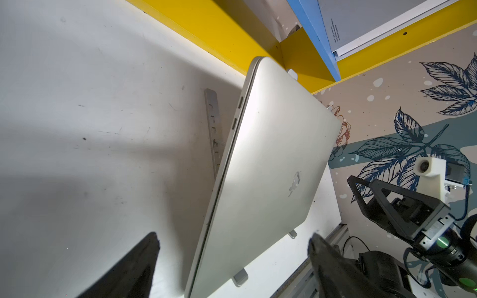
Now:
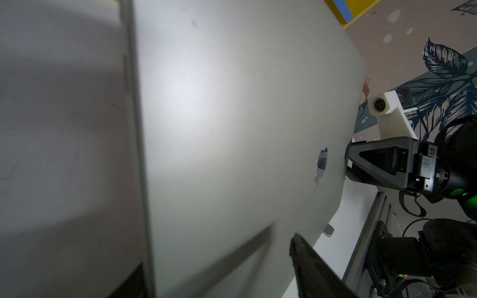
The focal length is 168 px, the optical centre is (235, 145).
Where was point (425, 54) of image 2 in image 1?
[395, 119]
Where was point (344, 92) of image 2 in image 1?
[314, 133]
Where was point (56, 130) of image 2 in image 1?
[140, 112]
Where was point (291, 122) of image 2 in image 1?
[274, 142]
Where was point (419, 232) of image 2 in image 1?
[361, 256]
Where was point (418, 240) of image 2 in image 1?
[358, 262]
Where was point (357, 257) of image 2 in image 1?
[309, 263]
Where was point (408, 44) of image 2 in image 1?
[384, 107]
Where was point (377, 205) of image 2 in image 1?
[337, 233]
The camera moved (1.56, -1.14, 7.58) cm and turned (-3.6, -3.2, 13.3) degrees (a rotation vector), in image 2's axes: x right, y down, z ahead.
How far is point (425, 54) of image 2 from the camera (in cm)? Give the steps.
Match in image 1: (395, 119)
Lens distortion: small, but non-square pixels can throw off triangulation
Depth ≈ 50.9 cm
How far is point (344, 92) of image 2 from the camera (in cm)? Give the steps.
Match in image 1: (314, 133)
Lens distortion: small
With the camera's turn undone = (314, 133) rotated by (3.6, 3.2, -13.3) degrees = (320, 102)
Parallax in x = 320 - 344 = -24 px
Pixels from centre = 320 - 235 = 85 px
Depth = (focal length * move right - pixels from centre * move ahead) / parallax = (168 * 1.56 - 85 * 7.58) / (-24) = (262.08 - 644.3) / (-24) = -382.22 / (-24) = 15.9 cm
